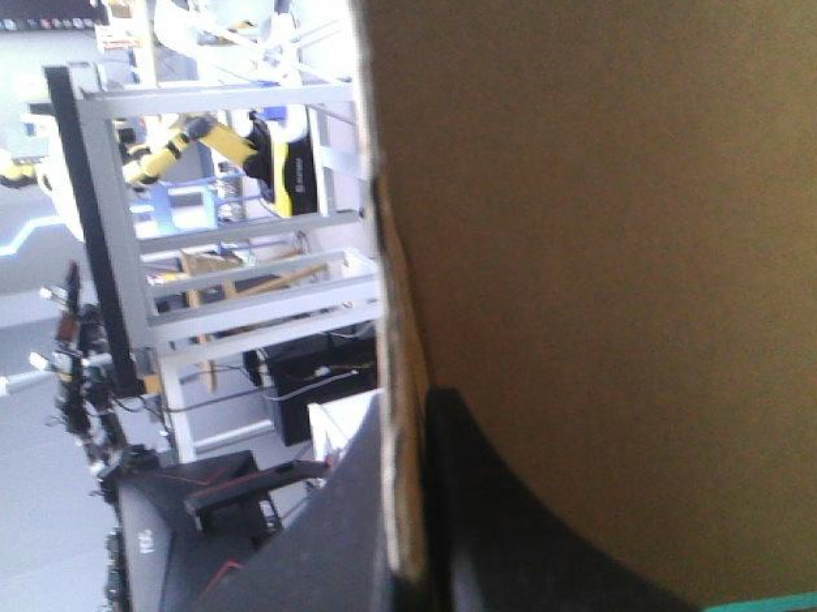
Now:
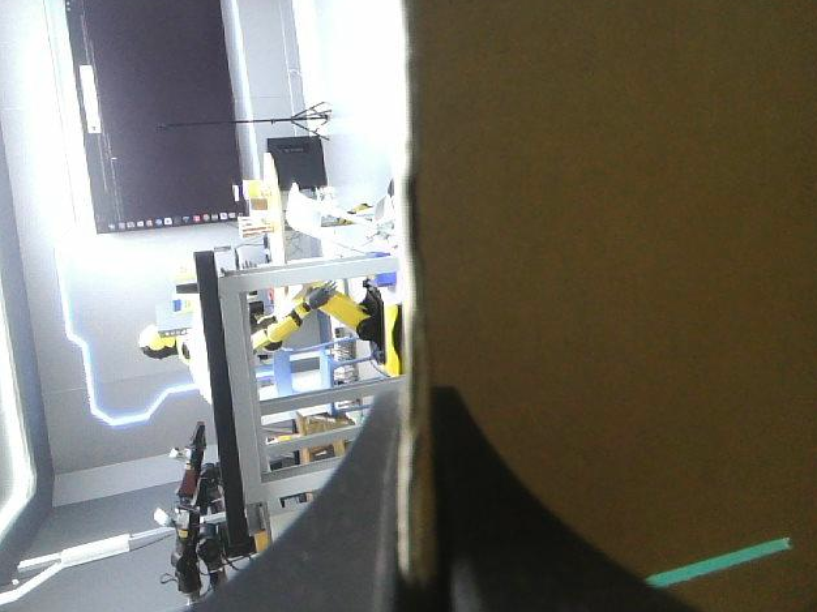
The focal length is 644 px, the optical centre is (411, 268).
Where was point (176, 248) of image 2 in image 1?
[23, 59]
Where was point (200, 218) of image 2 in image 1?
[49, 23]
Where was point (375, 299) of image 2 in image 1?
[262, 133]
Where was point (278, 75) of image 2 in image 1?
out of view
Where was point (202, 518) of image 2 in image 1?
[85, 361]
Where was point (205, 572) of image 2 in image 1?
[94, 413]
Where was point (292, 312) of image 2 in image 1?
[170, 143]
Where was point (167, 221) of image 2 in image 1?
[9, 24]
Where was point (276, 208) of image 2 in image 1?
[141, 17]
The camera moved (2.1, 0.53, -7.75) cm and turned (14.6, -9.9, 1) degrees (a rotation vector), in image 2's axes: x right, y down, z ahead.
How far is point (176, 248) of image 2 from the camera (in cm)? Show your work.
Same point in image 1: (23, 59)
Lens distortion: small
With the camera's turn undone = (23, 59) rotated by (-14.6, 9.9, -1) degrees = (173, 245)
Shift in x = 173 - 176 = -3 px, too small to triangulate
Depth ≈ 525.3 cm
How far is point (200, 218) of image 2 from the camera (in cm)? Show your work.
Same point in image 1: (49, 23)
Lens distortion: small
With the camera's turn undone = (49, 23) rotated by (-14.6, 9.9, -1) degrees = (197, 213)
Shift in y = 213 - 218 = -5 px, too small to triangulate
Depth ≈ 527.6 cm
